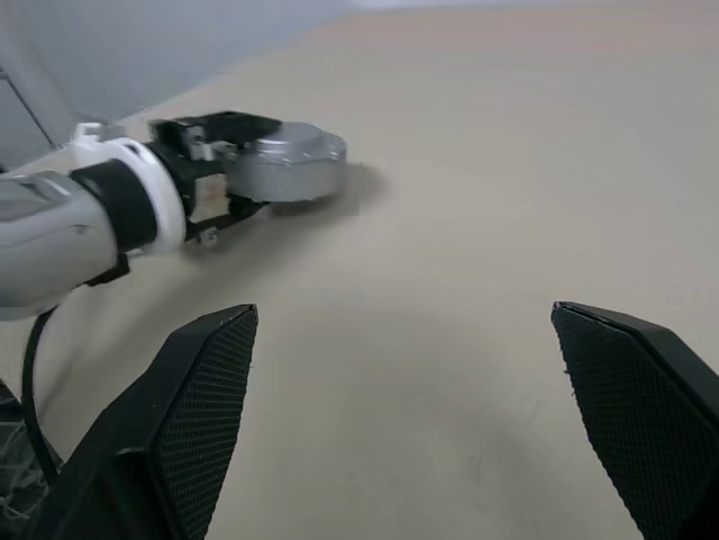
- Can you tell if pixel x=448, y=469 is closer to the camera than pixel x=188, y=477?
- No.
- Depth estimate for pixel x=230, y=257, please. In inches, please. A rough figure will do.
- 11 in.
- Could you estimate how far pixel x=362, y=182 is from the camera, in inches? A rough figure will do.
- 12 in.
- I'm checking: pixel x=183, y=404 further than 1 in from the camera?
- Yes.
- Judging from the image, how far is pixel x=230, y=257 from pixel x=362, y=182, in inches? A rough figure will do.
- 4 in.
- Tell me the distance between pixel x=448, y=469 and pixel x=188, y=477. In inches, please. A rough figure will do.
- 4 in.
